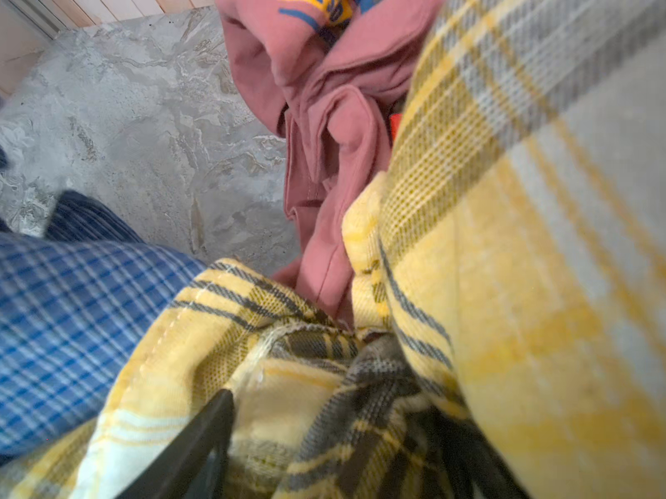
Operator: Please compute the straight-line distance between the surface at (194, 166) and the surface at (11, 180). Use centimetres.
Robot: approx 30.9 cm
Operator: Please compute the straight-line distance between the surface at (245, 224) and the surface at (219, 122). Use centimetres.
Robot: approx 11.7 cm
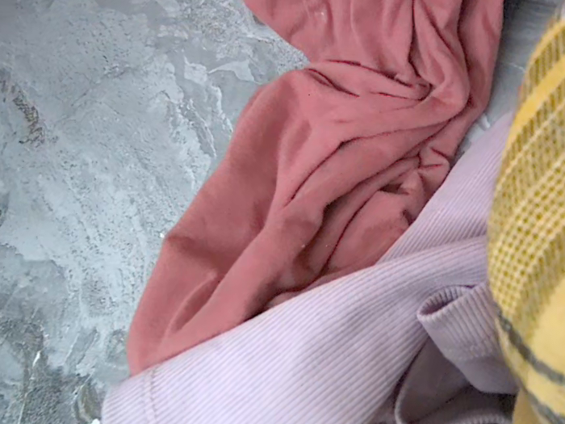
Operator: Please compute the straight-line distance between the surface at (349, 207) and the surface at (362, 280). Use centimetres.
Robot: approx 6.3 cm
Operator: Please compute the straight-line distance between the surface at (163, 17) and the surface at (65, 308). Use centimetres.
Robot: approx 19.6 cm
